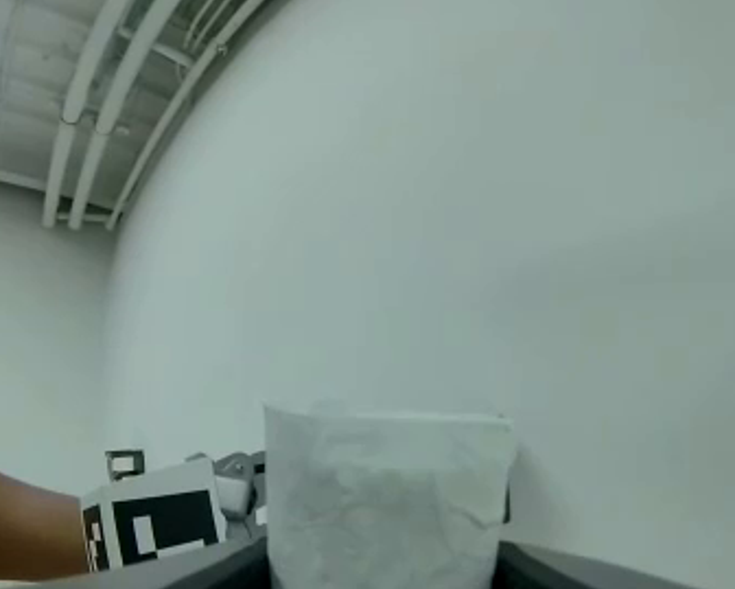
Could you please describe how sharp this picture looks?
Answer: The picture looks rather soft and slightly blurry, with little fine detail.
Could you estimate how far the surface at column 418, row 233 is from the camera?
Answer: 37.5 cm
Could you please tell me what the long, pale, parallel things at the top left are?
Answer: They appear to be pipes running along the ceiling.
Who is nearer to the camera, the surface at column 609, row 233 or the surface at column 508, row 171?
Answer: the surface at column 609, row 233
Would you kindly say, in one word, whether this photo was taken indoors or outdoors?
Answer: Indoors
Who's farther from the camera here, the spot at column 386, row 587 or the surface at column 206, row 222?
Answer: the surface at column 206, row 222
